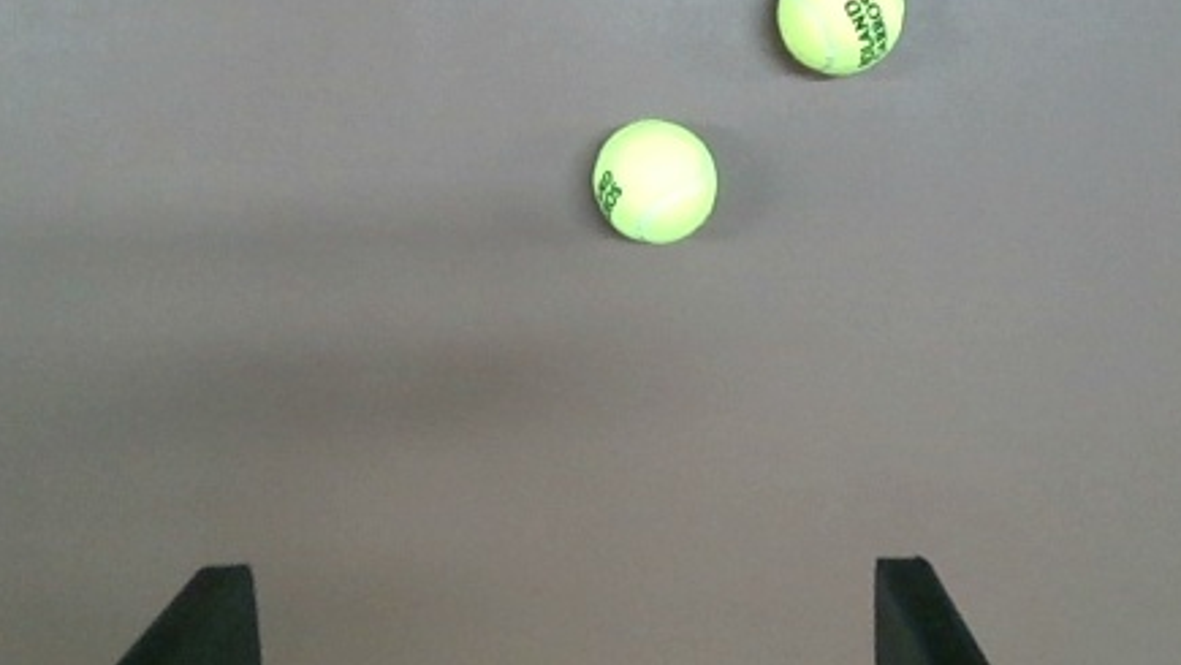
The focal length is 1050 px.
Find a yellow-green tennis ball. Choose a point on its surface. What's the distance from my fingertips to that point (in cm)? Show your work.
Where the fingertips would meet: at (566, 579), depth ~ 16.4 cm
Yellow-green tennis ball: at (658, 180), depth ~ 56.3 cm
Forward = object depth - fingertip depth = 56.3 - 16.4 = 39.9 cm
Right of the fingertips ~ 2.3 cm
Down from the fingertips ~ -6.9 cm
Total distance = sqrt(forward**2 + right**2 + down**2) = sqrt(39.9**2 + 2.3**2 + (-6.9)**2) = 40.6 cm
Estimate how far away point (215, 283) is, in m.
0.627
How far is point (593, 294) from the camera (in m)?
0.631
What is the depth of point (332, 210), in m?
0.623
